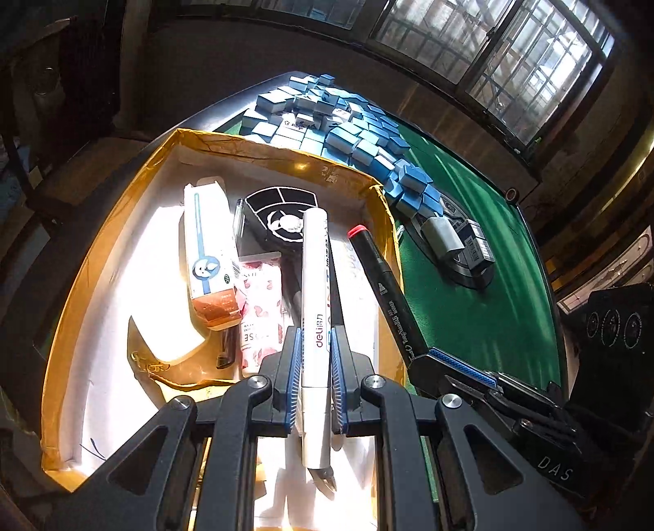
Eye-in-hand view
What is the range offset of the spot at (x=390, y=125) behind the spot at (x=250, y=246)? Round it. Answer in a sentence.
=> Seen from the camera, the spot at (x=390, y=125) lies further off than the spot at (x=250, y=246) by about 0.25 meters.
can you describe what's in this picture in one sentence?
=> a black gripper is holding a white marker over a shallow box of small items on a green table, with a pile of small blocks behind it and another gripper on the right by a dark marker with a red end.
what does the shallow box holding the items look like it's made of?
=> it looks like it's made of cardboard.
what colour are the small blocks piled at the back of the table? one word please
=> blue
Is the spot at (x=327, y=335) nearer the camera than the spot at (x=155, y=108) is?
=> yep
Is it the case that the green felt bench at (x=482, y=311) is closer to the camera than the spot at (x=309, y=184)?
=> nope
